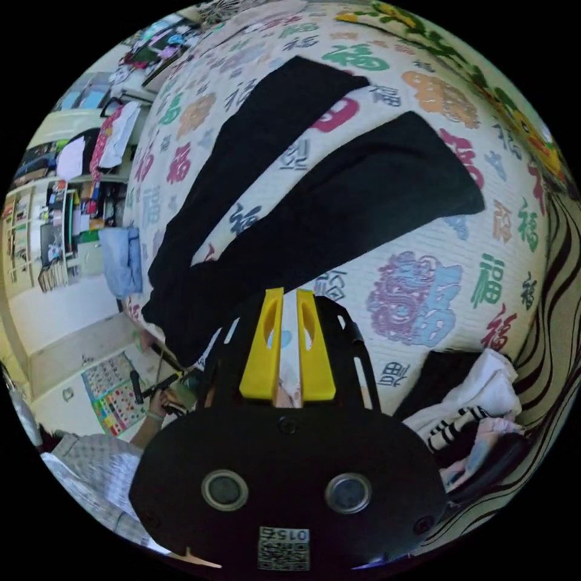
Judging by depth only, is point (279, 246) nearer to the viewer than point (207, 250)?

Yes.

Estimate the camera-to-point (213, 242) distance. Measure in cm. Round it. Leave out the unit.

31

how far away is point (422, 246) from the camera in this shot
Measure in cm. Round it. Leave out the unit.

19

